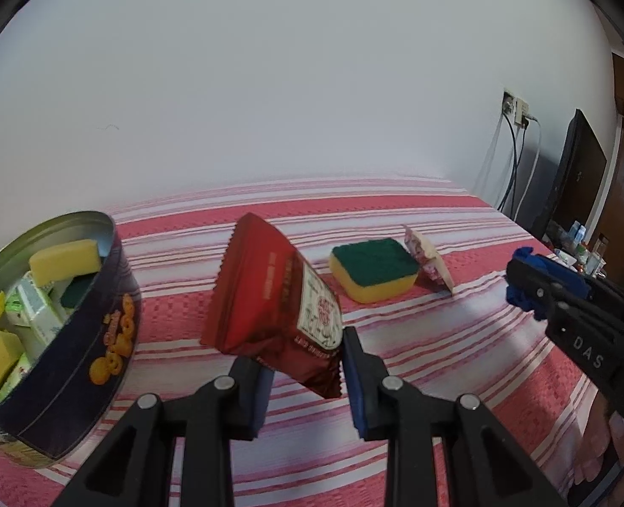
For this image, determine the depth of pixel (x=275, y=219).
The depth is 0.322 meters.
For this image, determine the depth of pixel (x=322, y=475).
The depth is 0.101 meters.
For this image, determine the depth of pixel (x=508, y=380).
The depth is 0.146 meters.
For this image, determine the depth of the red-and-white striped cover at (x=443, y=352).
The depth is 0.172 meters.
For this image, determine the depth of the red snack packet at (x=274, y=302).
The depth is 0.072 meters.
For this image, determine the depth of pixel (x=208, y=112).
The depth is 0.341 meters.
